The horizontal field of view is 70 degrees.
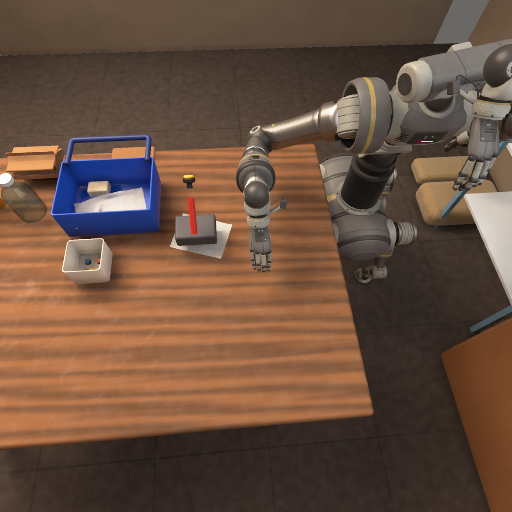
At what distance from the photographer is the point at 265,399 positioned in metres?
0.995

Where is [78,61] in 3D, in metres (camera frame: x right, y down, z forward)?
(-1.393, -1.526, 2.867)

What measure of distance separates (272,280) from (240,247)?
158 mm

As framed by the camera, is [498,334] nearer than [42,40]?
Yes

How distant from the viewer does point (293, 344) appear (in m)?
1.068

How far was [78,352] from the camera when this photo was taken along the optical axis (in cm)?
104.2

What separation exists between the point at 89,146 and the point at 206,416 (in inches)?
83.57

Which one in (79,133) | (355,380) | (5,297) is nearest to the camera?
(355,380)

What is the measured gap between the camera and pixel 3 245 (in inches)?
47.17

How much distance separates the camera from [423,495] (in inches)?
61.48

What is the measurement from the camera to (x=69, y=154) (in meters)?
1.210

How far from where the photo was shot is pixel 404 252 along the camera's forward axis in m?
2.126

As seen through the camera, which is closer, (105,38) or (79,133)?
(79,133)

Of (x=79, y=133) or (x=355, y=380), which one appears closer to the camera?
(x=355, y=380)

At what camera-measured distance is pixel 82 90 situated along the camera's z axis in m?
2.710

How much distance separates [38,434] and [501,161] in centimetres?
274.1

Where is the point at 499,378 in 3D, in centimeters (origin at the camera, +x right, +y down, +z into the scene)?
(95.0, 47.8, 142.6)

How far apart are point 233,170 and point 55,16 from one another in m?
2.363

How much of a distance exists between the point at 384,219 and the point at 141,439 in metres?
1.445

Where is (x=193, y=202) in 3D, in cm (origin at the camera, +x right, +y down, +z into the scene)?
(-18.5, -15.9, 108.4)

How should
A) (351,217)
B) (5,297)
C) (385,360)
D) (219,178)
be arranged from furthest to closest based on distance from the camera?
(385,360)
(351,217)
(219,178)
(5,297)

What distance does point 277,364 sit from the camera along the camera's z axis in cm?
104.0

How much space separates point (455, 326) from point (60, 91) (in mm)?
3055
